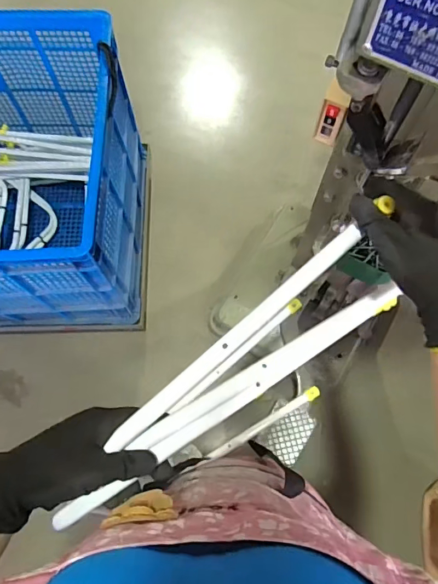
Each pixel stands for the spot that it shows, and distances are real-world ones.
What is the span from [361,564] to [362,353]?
48.68 inches

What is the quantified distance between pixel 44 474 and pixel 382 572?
0.24m

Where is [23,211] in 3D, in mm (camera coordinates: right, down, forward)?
(-651, -269, 1428)

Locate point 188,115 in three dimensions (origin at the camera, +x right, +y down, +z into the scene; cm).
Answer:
(-13.3, -76.0, 184.3)

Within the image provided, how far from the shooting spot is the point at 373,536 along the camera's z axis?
1.27 meters

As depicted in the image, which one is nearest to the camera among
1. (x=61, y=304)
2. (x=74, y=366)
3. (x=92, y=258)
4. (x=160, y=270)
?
(x=92, y=258)

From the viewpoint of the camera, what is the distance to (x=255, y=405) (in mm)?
1371

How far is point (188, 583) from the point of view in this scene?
0.675ft

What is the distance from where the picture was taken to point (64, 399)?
1386 millimetres

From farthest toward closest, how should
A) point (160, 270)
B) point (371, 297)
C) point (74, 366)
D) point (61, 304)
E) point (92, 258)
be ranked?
point (160, 270), point (74, 366), point (61, 304), point (92, 258), point (371, 297)

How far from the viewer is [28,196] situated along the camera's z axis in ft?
4.78

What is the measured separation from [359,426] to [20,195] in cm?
135.7

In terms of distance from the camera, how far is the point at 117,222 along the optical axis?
44.60 inches

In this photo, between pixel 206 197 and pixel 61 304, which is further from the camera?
pixel 206 197

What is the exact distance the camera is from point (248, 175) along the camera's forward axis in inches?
65.97

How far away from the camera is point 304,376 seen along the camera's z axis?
1290 mm

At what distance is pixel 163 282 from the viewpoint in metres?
1.70

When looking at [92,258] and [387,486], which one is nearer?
[92,258]

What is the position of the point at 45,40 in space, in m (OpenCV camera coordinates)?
(-0.480, -0.695, 1.184)

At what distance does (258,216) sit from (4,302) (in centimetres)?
90.6

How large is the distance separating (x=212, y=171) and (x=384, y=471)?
1.25m

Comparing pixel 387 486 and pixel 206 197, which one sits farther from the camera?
pixel 206 197

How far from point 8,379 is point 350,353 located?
1.13 meters
